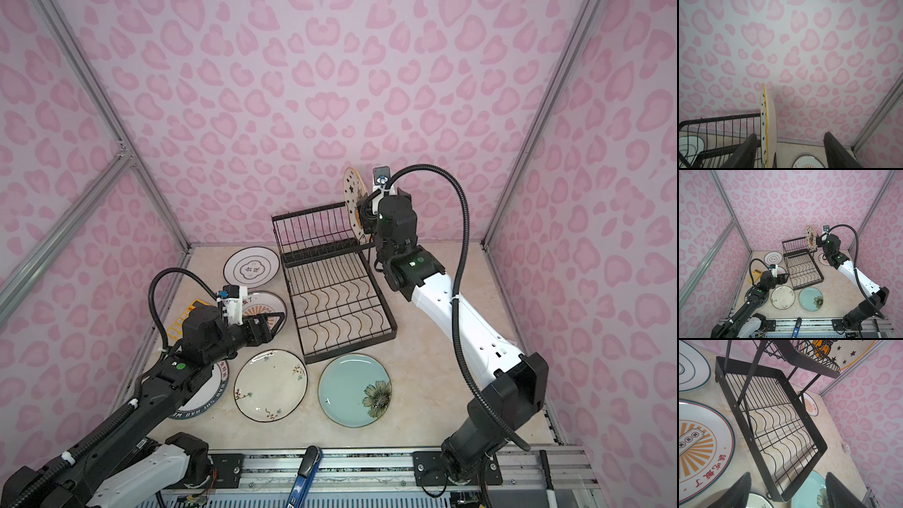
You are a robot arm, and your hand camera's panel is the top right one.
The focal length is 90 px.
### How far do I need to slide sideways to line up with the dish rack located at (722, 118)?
left: 229 mm

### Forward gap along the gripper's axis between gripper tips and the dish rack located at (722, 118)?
178 mm

